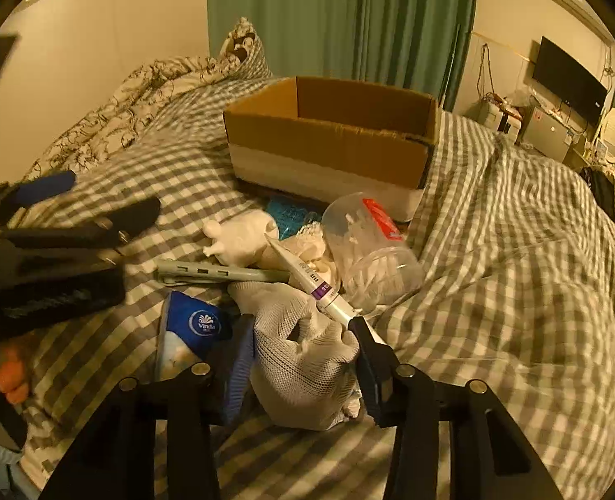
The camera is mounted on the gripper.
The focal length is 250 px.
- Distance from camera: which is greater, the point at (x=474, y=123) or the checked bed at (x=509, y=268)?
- the point at (x=474, y=123)
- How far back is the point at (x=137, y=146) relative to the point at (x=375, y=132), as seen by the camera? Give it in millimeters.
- around 62 mm
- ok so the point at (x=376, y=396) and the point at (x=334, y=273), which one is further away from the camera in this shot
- the point at (x=334, y=273)
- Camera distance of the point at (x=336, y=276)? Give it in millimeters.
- around 203 mm
